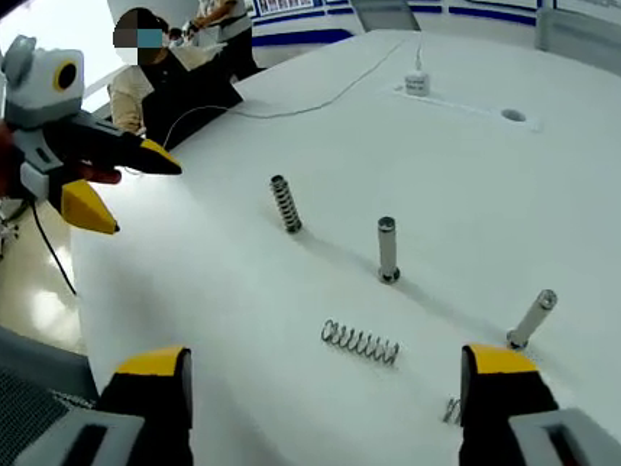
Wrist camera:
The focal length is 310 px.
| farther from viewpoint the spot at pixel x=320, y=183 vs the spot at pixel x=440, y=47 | the spot at pixel x=440, y=47 |
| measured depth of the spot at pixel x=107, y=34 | 272.2 centimeters |
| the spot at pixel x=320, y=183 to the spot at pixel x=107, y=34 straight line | 443.3 centimeters |
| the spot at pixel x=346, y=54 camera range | 75.2 centimeters |
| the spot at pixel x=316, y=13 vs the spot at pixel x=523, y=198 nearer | the spot at pixel x=523, y=198 |
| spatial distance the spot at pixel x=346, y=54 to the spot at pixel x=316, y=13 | 231.1 centimeters |
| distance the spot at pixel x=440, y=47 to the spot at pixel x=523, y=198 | 67.4 centimeters |
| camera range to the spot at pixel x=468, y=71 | 51.0 centimeters |
